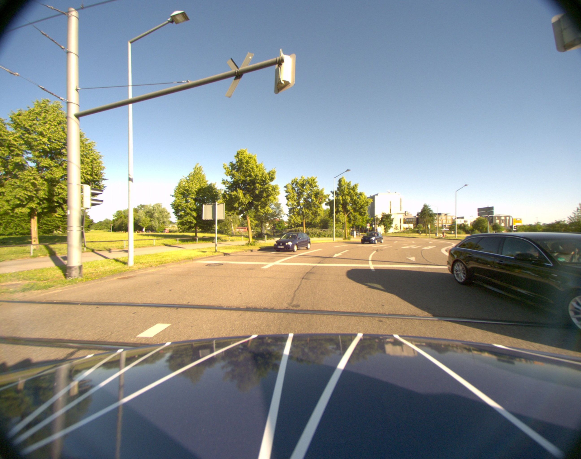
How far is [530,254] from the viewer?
4.65 meters

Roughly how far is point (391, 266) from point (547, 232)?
201ft

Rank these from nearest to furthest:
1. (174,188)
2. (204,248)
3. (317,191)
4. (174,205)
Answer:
(204,248), (174,205), (174,188), (317,191)

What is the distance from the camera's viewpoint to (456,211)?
133 ft

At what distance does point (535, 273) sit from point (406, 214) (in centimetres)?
4508

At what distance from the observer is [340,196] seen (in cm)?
3413

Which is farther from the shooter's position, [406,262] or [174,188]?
[174,188]

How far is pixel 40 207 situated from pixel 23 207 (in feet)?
3.02

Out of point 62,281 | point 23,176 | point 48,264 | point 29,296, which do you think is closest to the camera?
point 29,296

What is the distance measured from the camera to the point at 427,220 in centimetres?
6897

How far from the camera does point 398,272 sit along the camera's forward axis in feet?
28.4

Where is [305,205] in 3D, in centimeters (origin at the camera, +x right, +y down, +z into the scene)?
(178, -347, 2695)

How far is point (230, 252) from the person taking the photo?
1447 centimetres

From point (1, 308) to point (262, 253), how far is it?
11.6 meters

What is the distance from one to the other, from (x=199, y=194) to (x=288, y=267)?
17.2 meters

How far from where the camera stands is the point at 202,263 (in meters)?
10.8

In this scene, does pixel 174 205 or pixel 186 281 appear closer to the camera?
pixel 186 281

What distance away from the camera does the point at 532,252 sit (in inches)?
171

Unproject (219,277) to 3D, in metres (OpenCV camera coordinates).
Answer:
(-2.66, 1.68, 7.55)

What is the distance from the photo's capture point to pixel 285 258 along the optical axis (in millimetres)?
12271

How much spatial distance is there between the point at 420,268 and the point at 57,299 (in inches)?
502

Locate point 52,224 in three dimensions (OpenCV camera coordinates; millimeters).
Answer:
(-34222, -1075, 29222)
